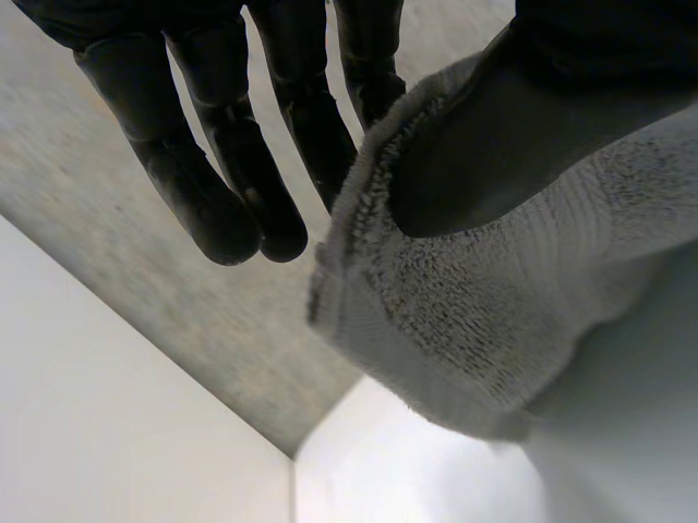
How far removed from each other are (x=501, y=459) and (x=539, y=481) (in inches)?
1.76

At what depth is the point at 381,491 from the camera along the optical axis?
1.473 ft

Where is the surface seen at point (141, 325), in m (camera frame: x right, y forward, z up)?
(-0.326, 0.665, -0.094)

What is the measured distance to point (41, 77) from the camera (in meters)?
0.614

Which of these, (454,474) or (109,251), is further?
(109,251)

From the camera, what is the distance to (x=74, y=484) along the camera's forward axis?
1.296ft

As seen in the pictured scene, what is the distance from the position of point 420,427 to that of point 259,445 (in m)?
0.305

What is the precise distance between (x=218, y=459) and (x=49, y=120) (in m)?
0.543

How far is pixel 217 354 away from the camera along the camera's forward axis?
68.8 cm

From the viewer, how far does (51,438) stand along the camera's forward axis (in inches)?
16.33

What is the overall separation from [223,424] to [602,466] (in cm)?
51.3

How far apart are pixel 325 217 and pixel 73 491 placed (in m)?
0.470

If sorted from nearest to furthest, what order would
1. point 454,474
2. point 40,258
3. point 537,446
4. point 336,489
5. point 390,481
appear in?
point 537,446 < point 454,474 < point 390,481 < point 336,489 < point 40,258

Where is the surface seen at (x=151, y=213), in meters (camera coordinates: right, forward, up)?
(-0.305, 0.655, 0.080)

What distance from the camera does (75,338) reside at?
54.6cm

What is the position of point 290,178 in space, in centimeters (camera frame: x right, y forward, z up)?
(-9.4, 67.8, 13.8)

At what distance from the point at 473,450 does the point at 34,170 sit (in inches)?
27.43

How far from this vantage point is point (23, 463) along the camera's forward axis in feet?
1.236

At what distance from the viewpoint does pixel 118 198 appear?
2.118 ft

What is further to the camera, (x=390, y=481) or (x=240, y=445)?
(x=240, y=445)

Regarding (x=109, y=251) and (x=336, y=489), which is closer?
(x=336, y=489)

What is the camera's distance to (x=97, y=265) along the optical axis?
2.133 ft

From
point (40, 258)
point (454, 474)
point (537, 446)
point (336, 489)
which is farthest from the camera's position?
point (40, 258)
